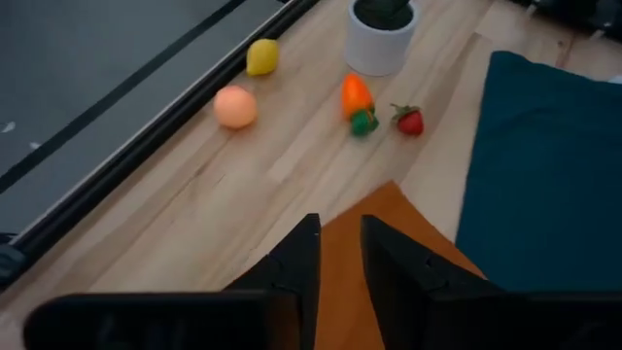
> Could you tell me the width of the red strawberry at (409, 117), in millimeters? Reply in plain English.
The real width of the red strawberry at (409, 117) is roughly 35mm.
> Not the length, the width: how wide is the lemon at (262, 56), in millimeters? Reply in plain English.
The lemon at (262, 56) measures 43mm across.
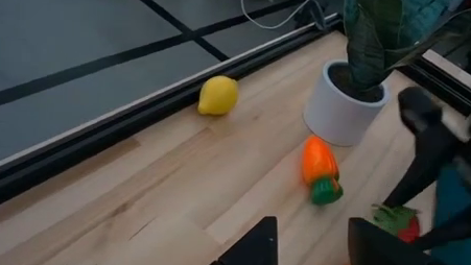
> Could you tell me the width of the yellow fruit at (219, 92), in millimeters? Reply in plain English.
The real width of the yellow fruit at (219, 92) is roughly 45mm.
